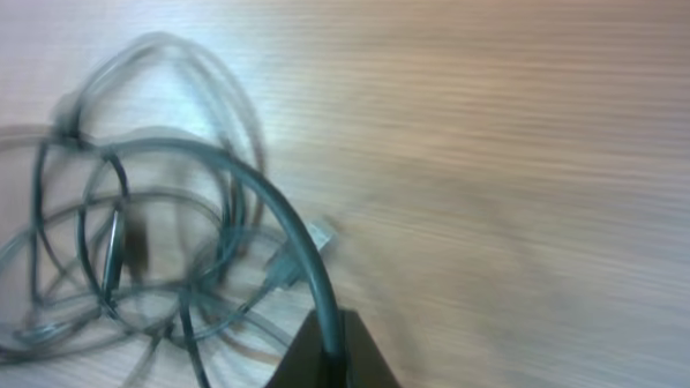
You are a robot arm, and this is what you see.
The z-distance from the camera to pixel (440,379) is 156 mm.
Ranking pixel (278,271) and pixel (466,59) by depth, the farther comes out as pixel (278,271).
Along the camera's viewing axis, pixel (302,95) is 163 mm out.
